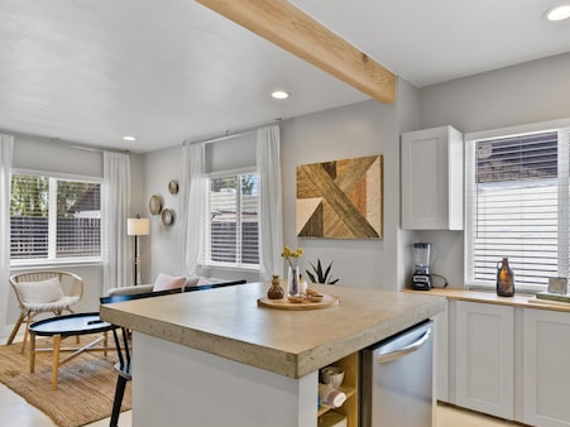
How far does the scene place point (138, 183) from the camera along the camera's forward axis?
6.87m

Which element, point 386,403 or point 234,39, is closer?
point 386,403

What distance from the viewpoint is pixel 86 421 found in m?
2.95

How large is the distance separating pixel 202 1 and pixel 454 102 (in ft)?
7.71

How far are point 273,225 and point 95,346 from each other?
2.42 meters

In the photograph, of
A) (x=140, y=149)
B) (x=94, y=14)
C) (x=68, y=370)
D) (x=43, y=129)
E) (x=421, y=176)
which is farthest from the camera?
(x=140, y=149)

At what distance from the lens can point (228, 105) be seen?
4231 mm

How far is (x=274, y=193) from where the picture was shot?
14.9 feet

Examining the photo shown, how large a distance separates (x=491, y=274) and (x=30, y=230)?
591 cm

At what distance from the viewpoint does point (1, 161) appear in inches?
214

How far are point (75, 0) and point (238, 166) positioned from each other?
3.02 meters

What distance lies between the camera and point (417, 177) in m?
3.29

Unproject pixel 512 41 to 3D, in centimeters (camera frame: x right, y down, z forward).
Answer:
(160, -121, 262)

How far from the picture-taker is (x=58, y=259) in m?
6.07

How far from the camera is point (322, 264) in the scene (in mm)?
4137

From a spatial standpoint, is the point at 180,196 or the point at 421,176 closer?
the point at 421,176

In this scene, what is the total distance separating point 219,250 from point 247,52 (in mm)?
3182

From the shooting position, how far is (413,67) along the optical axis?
10.4ft

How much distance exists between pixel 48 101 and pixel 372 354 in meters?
4.21

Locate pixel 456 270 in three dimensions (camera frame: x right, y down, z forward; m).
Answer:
(1.52, 0.51, 3.27)

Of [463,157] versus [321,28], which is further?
[463,157]

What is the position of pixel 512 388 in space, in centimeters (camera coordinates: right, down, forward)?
(162, 124, 256)

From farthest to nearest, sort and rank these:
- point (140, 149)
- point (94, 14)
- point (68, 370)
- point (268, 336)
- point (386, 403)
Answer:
point (140, 149) → point (68, 370) → point (94, 14) → point (386, 403) → point (268, 336)
